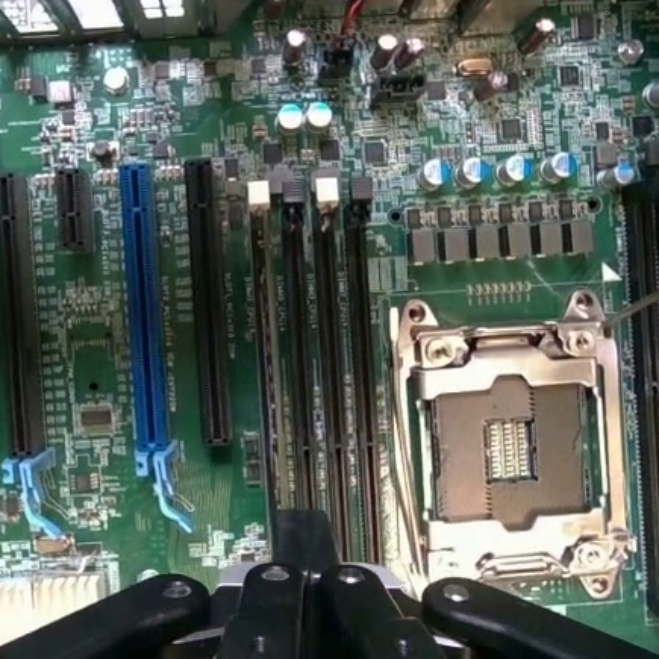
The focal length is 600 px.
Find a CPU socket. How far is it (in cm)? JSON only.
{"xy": [511, 447], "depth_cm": 19.4}
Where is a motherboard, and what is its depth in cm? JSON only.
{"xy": [100, 341], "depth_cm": 19.5}
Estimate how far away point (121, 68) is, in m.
0.194
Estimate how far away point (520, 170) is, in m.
0.188
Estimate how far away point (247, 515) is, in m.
0.195
